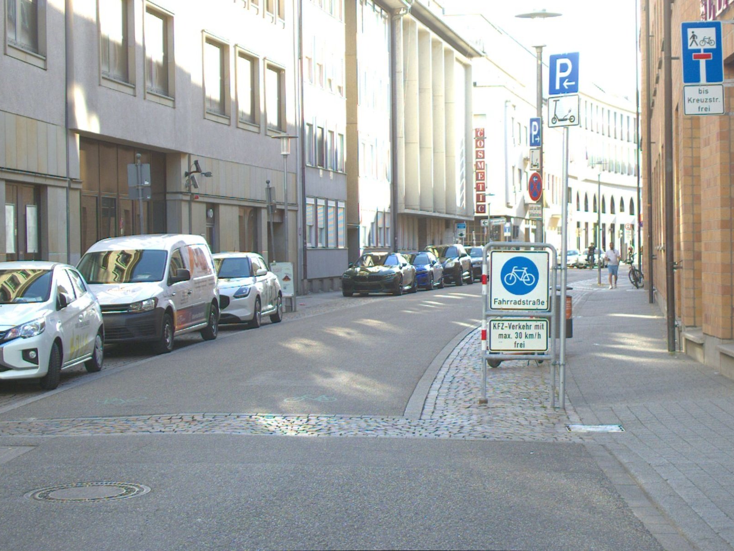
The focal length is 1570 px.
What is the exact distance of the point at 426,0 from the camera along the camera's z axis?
6662 cm

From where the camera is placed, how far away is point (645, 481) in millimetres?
10619

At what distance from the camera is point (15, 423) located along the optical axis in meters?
14.7

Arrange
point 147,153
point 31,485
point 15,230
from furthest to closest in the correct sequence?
point 147,153, point 15,230, point 31,485

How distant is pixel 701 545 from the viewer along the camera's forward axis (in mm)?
8336

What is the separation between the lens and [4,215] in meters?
26.6

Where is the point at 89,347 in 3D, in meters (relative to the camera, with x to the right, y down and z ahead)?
(-3.39, 0.87, 19.24)

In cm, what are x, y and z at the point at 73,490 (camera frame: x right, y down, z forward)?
(-186, 135, 999)

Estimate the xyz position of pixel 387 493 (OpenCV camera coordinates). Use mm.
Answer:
(125, 1344, 9765)

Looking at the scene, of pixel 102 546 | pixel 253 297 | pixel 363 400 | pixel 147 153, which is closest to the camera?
pixel 102 546

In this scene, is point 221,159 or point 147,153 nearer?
point 147,153

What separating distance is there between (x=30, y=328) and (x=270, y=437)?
6.01 m

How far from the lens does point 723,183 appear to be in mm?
18764

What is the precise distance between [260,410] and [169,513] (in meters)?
5.86

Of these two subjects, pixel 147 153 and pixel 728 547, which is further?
pixel 147 153

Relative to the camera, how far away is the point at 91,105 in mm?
31090

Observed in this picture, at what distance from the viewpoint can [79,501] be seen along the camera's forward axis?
9.47m

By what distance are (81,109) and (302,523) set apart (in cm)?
2317

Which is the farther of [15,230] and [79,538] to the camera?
[15,230]

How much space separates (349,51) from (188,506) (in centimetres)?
4741

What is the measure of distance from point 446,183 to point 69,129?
147ft

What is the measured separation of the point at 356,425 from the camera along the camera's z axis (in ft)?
45.4

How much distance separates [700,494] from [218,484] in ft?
9.99
